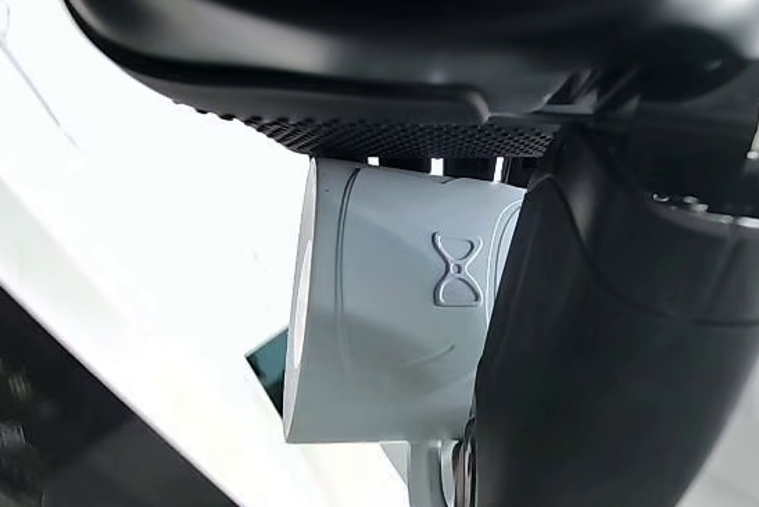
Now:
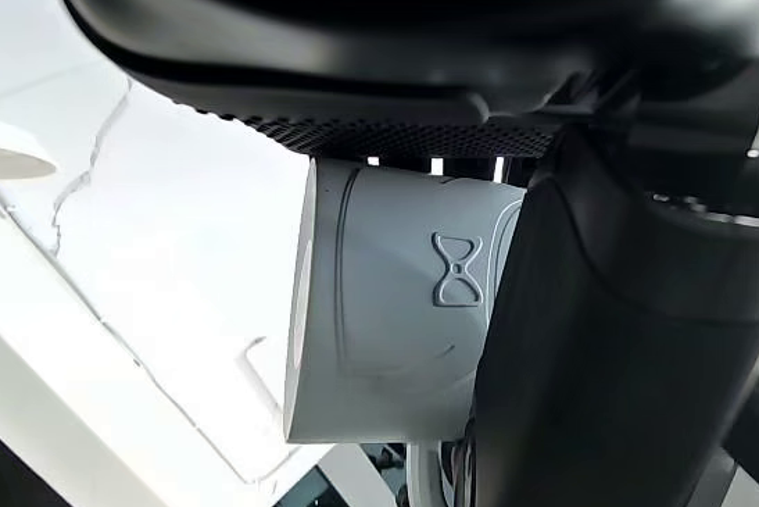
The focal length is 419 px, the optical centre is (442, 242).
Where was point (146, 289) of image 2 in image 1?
[119, 115]
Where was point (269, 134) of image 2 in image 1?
on the gripper
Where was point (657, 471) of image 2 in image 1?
on the gripper
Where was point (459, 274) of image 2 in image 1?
moved
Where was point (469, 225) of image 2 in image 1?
moved
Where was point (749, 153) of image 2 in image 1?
on the gripper
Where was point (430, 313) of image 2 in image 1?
moved
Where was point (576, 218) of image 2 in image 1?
on the gripper
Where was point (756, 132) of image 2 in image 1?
on the gripper
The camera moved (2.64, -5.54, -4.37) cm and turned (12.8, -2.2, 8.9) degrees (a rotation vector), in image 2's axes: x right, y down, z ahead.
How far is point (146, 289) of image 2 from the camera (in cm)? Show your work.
In image 1: (119, 115)
Lens distortion: small
With the camera's turn undone = (119, 115) rotated by (-12.8, 2.2, -8.9) degrees = (145, 261)
Shift in y = 261 - 289 = -28 px
Pixels from centre = 261 - 242 = 19 px
Depth = (focal length * move down - pixels from centre * move ahead) / shift = (419 * (-5.54) - 19 * (-4.37)) / (-28) = (-2321.26 - (-83.03)) / (-28) = -2238.23 / (-28) = 79.9 cm
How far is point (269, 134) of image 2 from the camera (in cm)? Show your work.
In image 1: it moves with the camera, so can't triangulate
Depth by eye ~ 8.2 cm
